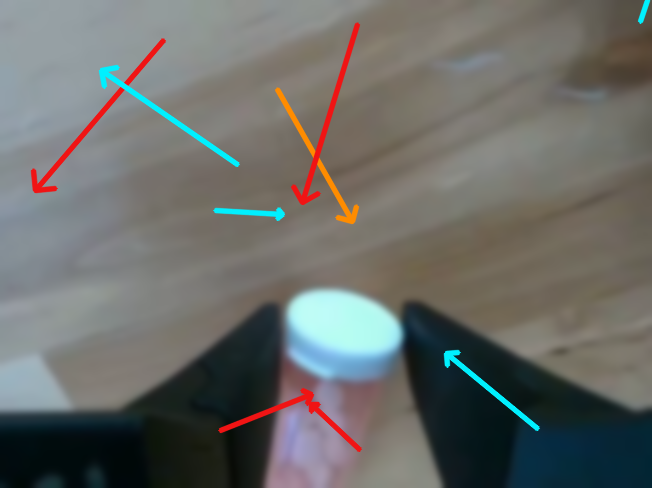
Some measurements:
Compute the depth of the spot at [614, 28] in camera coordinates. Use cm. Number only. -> 10.0
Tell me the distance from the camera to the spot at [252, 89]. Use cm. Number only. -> 10.1
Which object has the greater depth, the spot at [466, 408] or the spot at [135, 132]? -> spot at [135, 132]
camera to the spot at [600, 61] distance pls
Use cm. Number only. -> 10.2
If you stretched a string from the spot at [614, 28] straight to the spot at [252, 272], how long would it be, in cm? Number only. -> 10.1
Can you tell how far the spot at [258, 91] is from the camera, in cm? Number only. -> 10.1
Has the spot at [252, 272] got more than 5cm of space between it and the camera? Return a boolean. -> True
